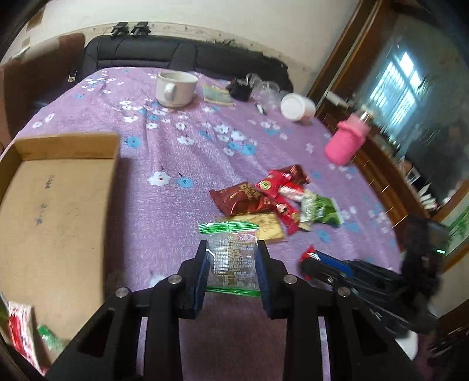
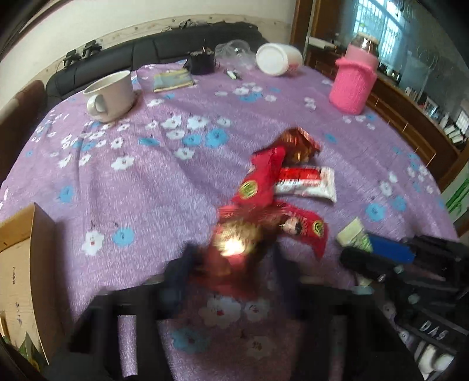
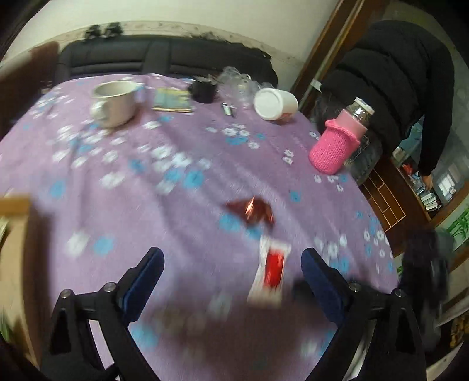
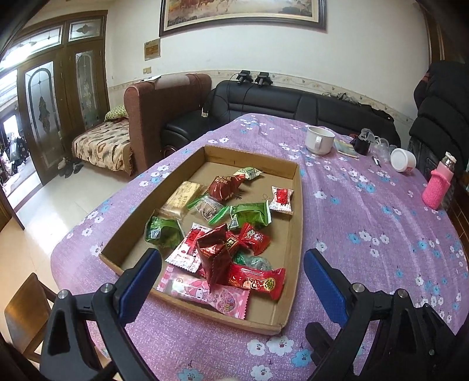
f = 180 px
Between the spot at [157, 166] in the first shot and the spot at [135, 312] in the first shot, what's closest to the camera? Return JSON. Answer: {"result": "spot at [135, 312] in the first shot"}
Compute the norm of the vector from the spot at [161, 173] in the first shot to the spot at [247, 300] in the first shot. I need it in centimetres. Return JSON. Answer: {"result_cm": 17.4}
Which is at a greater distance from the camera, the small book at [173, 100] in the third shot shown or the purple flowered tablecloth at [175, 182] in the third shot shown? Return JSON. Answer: {"result": "small book"}
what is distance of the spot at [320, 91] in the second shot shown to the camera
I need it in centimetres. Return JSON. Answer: {"result_cm": 32.7}
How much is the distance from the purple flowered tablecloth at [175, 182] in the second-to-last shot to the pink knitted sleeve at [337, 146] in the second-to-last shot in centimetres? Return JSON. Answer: {"result_cm": 31.3}
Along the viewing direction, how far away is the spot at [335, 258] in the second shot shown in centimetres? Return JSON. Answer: {"result_cm": 12.6}
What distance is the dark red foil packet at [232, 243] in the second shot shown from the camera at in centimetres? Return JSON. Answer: {"result_cm": 10.4}
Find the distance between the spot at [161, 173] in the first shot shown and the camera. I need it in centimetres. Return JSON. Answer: {"result_cm": 21.0}
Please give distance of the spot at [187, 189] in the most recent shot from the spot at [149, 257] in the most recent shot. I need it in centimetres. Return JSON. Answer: {"result_cm": 21.2}
